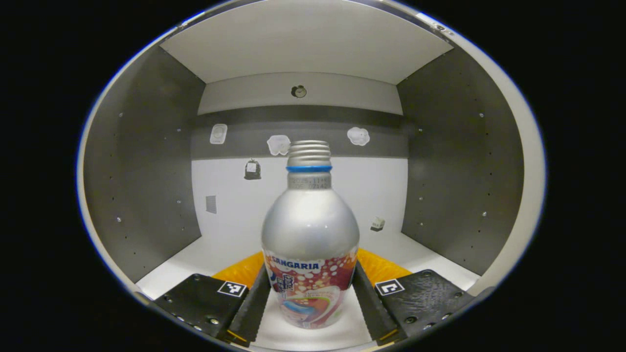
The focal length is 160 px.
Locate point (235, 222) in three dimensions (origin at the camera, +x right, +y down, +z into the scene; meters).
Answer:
(-0.155, 0.102, 0.280)

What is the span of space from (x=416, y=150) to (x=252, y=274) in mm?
349

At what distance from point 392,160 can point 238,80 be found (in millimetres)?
390

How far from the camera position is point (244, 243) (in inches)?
10.95

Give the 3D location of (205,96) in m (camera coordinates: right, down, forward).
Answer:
(-0.241, -0.211, 0.244)

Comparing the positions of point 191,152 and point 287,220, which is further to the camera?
point 191,152

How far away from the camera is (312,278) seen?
0.065 m

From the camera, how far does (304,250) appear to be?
0.065 metres

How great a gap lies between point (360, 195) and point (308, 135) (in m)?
0.166

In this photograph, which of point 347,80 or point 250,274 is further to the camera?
point 347,80

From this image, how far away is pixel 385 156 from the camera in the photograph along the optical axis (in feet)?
0.978

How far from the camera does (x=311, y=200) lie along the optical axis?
0.078 meters

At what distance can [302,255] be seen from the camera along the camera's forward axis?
6.4 centimetres

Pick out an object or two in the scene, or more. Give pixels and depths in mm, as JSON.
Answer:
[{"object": "white cabinet shelf", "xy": [430, 254], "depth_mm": 191}, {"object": "silver drink bottle", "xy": [310, 244], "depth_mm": 65}]

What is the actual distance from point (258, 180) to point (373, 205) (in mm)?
238

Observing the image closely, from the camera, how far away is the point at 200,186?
26.5 cm

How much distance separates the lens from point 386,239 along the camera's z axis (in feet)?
0.951
